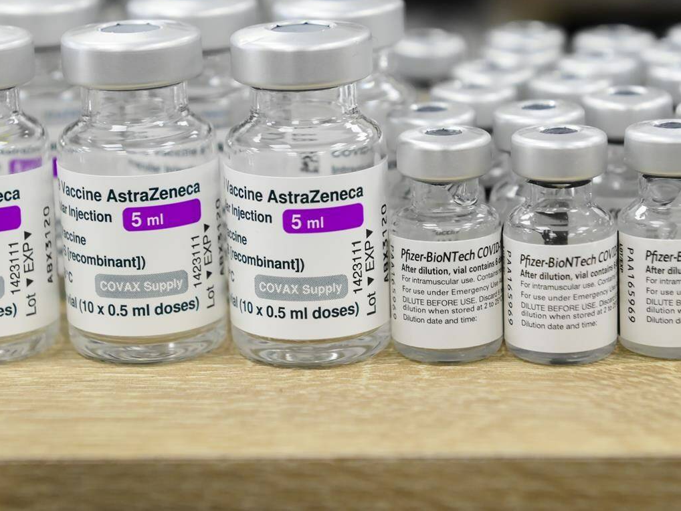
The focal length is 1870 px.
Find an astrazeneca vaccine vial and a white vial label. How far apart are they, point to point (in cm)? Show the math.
Astrazeneca vaccine vial: at (306, 200), depth ~ 26.1 cm
White vial label: at (142, 251), depth ~ 26.6 cm
Offset in the image plane ~ 2.4 cm
Depth offset = 26.6 - 26.1 = 0.5 cm
Total distance = sqrt(offset in the image plane**2 + depth offset**2) = sqrt(2.4**2 + 0.5**2) = 2.5 cm
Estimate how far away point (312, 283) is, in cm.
26.5
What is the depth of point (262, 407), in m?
0.26
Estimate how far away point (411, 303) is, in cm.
26.7
